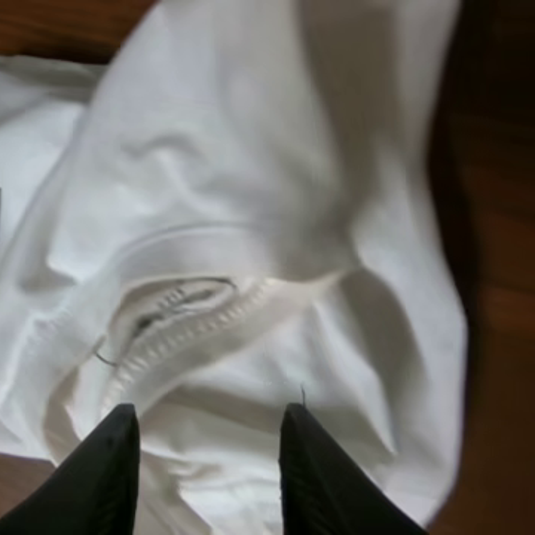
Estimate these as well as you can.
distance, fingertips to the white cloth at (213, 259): 2.8 in
